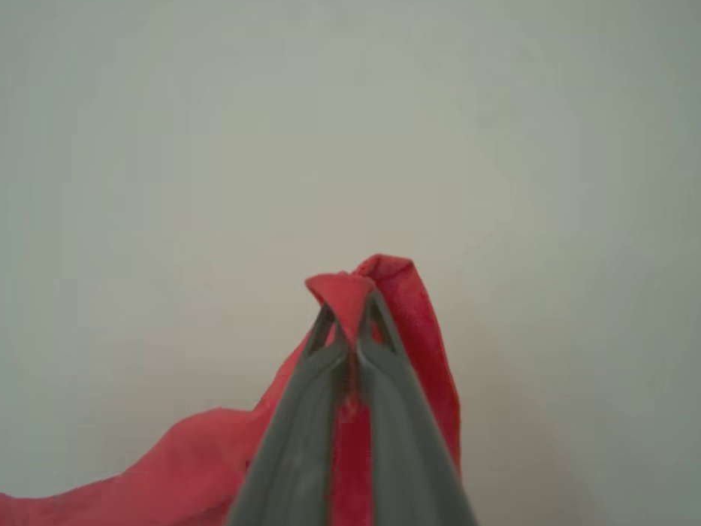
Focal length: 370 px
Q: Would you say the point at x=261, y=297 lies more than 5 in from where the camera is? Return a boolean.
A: True
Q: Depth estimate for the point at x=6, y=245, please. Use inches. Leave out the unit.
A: 17
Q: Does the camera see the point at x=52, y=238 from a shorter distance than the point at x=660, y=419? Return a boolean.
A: False
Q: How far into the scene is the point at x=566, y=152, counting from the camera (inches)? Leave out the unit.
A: 9
